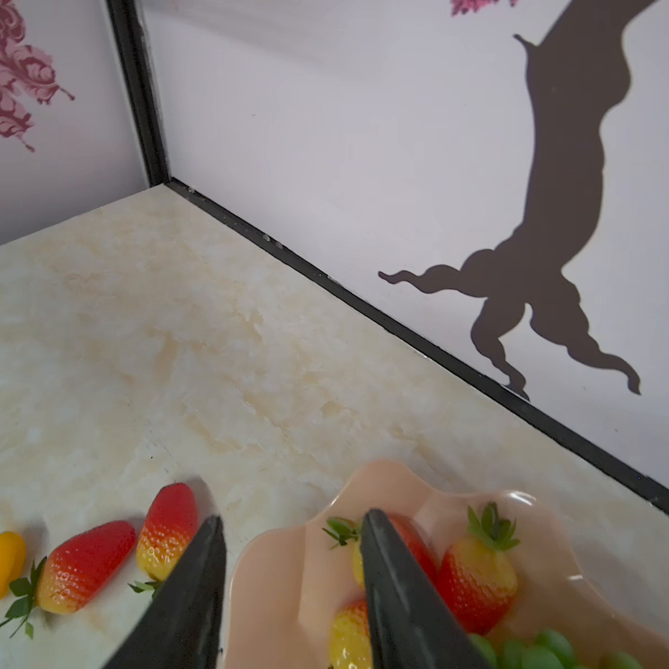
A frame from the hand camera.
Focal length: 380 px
My fingers need to get to the slim red strawberry seen at (476, 583). Left or right, up or down, forward or back, by how much each?
[a] right by 10.3 cm; up by 13.2 cm; forward by 6.8 cm [b] left by 10.3 cm; up by 13.2 cm; forward by 6.8 cm [c] left by 10.3 cm; down by 13.2 cm; forward by 6.8 cm [d] right by 10.3 cm; down by 13.2 cm; forward by 6.8 cm
[d] right by 10.3 cm; down by 13.2 cm; forward by 6.8 cm
Is the yellow-orange tomato seen at (1, 561) leftwards compared to the claw?
[a] No [b] Yes
[b] Yes
Advance the TCP 4.9 cm along its approach direction: would it remain short of the bowl seen at (291, 583)?
[a] Yes [b] No
[a] Yes
tcp to the yellow-orange tomato seen at (1, 561) along the approach axis, how far
[a] 37.6 cm [b] 9.1 cm [c] 18.5 cm
[b] 9.1 cm
As viewed from the wrist camera, by how much is the bowl seen at (291, 583) above or below the gripper's line?
[a] down by 14.1 cm [b] up by 14.1 cm
[a] down by 14.1 cm
What is the up/down distance the TCP must travel in the tool frame to align with the yellow-orange tomato seen at (1, 561)?
[a] up by 15.2 cm [b] down by 15.2 cm
[b] down by 15.2 cm
